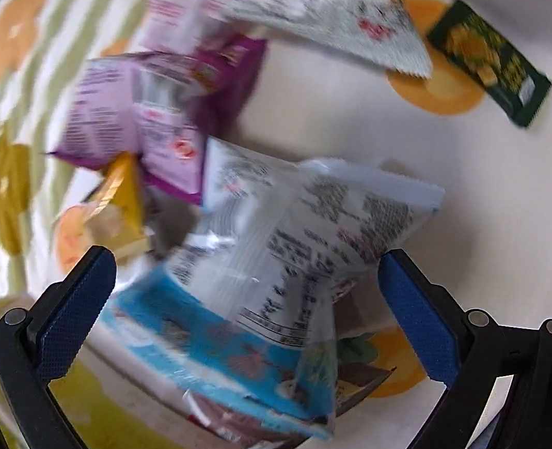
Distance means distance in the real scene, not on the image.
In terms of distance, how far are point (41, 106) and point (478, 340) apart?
773 mm

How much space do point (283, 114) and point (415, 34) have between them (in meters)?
0.111

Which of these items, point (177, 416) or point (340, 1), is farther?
point (177, 416)

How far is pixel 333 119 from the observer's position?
0.688 feet

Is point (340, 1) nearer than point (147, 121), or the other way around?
point (340, 1)

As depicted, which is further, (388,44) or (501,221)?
(501,221)

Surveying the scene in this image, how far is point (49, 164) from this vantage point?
509 mm

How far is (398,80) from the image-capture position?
0.197 meters

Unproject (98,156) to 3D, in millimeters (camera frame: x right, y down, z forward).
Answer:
(-115, -41, 178)

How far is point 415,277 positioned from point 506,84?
6.93 inches

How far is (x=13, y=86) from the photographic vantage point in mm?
541

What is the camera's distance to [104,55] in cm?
47.3

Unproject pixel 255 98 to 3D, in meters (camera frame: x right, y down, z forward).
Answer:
(-0.014, -0.093, 0.221)

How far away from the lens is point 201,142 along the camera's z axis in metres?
0.158

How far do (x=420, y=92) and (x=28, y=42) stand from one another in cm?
89.3

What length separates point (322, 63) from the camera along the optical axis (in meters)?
0.208

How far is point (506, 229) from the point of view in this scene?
7.26 inches

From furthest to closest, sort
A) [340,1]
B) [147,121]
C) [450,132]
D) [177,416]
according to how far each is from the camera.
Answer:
[177,416] > [450,132] > [147,121] > [340,1]

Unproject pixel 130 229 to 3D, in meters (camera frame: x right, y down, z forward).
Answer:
(-0.084, 0.005, 0.172)

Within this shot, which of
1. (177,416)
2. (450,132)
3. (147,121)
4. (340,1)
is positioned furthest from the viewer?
(177,416)

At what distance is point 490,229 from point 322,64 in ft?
0.567

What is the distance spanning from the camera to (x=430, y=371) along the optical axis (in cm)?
7.8

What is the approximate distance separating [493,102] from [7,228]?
0.893 m
